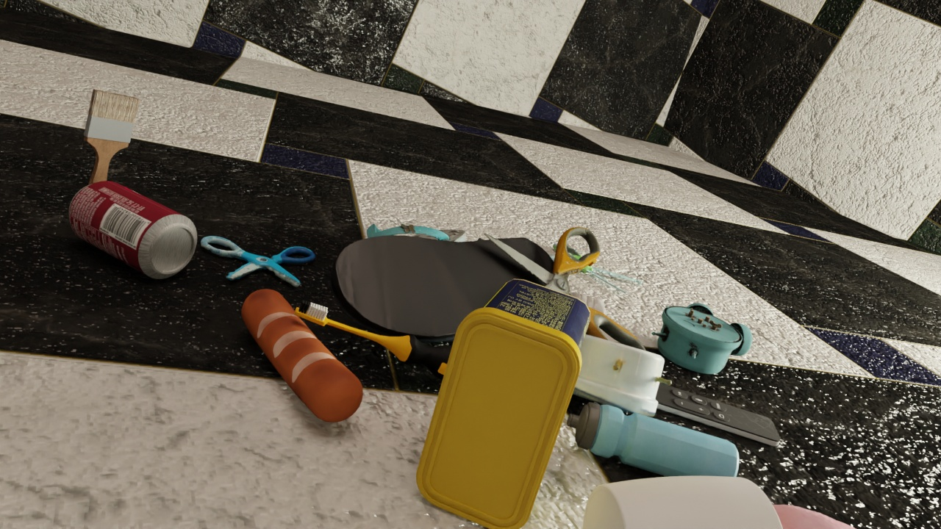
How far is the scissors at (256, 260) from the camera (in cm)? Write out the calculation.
Opposite edges: (199, 243), (315, 257)
True size across the line of sight ≈ 12.3 cm
Size in pixels = √((315 - 199)² + (257 - 243)²) = 117 px
Focal length ≈ 670 px
Distance from the camera = focal length · true size / size in pixels = 670 · 12.3 / 117 = 70.4 cm
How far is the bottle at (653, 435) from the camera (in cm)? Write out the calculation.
Opposite edges: (567, 420), (738, 471)
True size across the line of sight ≈ 13.9 cm
Size in pixels = √((738 - 567)² + (471 - 420)²) = 178 px
Distance from the camera = focal length · true size / size in pixels = 670 · 13.9 / 178 = 52.3 cm
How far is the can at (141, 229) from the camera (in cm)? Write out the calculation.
Opposite edges: (72, 199), (192, 259)
True size across the line of sight ≈ 12.6 cm
Size in pixels = √((192 - 72)² + (259 - 199)²) = 134 px
Distance from the camera = focal length · true size / size in pixels = 670 · 12.6 / 134 = 63.0 cm
